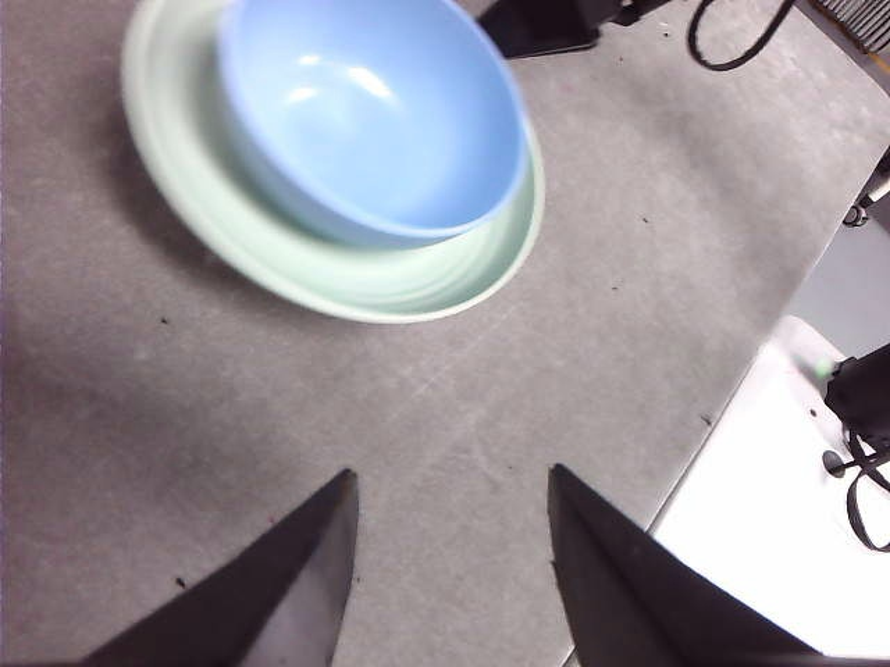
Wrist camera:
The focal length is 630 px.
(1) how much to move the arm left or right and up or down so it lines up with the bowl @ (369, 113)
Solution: left: 51 millimetres, up: 63 millimetres
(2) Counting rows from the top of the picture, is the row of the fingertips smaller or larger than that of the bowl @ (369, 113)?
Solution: larger
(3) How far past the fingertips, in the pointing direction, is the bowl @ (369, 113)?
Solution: 280 millimetres
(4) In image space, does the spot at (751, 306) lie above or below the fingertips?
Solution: above
